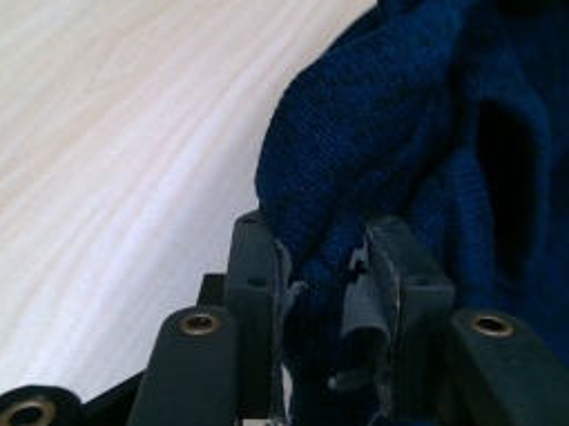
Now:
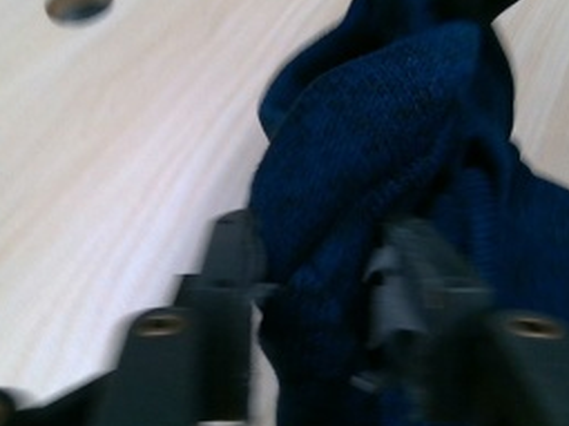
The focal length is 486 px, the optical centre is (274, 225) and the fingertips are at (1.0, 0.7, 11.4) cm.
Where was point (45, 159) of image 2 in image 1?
[47, 112]
